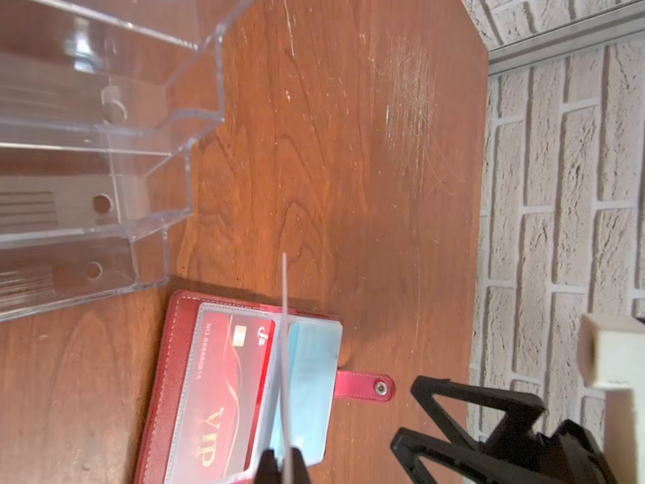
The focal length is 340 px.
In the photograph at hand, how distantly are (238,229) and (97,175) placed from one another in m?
0.08

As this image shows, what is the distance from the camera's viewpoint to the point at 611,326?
0.18m

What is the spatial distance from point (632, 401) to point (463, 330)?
0.42 meters

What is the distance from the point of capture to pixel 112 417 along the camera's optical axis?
139mm

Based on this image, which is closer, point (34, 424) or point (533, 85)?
point (34, 424)

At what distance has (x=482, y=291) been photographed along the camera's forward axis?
0.67m

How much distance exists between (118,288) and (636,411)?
9.61 inches

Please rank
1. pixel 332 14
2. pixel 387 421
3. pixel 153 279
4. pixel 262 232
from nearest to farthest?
pixel 153 279
pixel 262 232
pixel 332 14
pixel 387 421

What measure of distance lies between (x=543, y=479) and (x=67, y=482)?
0.22 meters

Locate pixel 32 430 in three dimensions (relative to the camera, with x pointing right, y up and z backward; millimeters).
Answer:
(-114, -69, -114)

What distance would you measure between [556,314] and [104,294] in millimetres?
669

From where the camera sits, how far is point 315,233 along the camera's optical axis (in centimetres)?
26.0

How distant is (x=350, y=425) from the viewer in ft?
1.00

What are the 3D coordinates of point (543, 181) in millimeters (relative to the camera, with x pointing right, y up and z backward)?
(364, 90, -628)

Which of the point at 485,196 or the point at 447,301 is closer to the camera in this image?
the point at 447,301

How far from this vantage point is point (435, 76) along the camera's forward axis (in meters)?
0.45

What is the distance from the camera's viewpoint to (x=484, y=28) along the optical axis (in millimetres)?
604

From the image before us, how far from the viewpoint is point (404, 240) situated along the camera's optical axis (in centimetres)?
38.9

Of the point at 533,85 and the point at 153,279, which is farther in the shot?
the point at 533,85

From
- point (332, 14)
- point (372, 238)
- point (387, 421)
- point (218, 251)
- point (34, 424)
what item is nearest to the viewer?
point (34, 424)

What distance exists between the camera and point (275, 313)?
208 mm

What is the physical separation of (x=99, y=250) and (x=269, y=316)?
10.1 cm

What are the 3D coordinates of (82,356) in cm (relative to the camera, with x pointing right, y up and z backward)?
(-10.2, -4.5, -12.9)
